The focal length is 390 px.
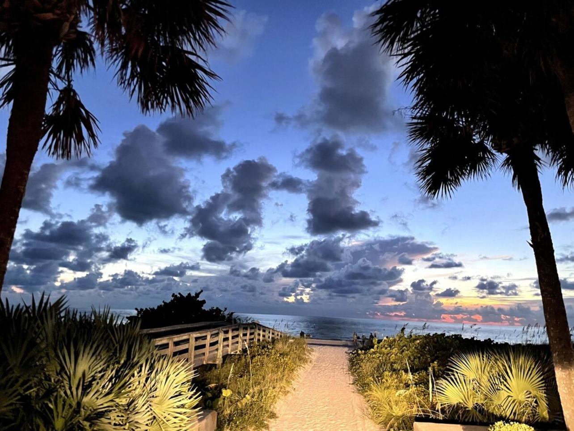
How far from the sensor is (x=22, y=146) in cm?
531

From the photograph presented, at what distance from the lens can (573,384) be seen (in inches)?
217

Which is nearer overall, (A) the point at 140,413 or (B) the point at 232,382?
(A) the point at 140,413

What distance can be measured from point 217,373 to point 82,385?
6.10 m

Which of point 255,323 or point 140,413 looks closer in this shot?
point 140,413

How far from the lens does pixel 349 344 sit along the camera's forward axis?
22062 millimetres

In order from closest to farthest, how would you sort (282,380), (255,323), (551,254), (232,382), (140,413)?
(140,413) → (551,254) → (232,382) → (282,380) → (255,323)

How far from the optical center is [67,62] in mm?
8125

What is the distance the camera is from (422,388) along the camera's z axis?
798cm

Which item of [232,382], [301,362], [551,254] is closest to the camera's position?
[551,254]

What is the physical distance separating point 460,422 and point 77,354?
5.58 meters

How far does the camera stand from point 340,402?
9062 mm

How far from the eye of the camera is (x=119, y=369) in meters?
4.20

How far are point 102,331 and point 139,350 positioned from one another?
0.56 metres

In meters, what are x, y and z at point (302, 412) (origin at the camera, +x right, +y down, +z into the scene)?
(0.33, 4.15, 8.20)

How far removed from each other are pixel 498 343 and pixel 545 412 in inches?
189

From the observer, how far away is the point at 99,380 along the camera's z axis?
3748 mm

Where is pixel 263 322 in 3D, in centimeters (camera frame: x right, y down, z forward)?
(-399, 1792, 6512)

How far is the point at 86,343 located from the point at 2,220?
87.5 inches

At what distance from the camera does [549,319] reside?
5.89 m

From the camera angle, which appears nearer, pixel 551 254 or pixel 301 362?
pixel 551 254

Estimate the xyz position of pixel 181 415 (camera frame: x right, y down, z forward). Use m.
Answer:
(-1.22, 2.30, 4.49)

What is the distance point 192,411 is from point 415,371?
6.90 m
